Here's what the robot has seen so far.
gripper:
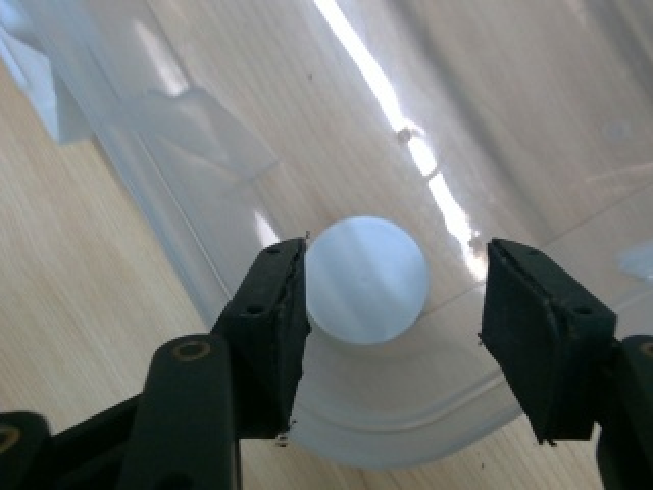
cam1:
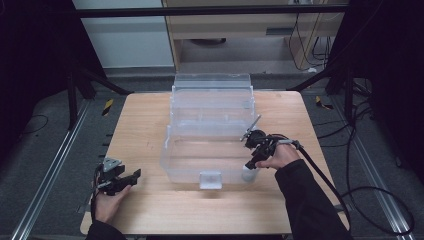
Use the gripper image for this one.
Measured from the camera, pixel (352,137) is 19.3 cm away.
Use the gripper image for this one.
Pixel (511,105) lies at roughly 18.6 cm from the camera.
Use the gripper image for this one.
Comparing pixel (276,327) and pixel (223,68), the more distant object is pixel (223,68).
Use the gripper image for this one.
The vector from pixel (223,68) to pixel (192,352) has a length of 16.2 cm.
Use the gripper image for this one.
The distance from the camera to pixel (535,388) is 7.5 cm.
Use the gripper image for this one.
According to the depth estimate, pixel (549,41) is 18.4 cm from the camera.
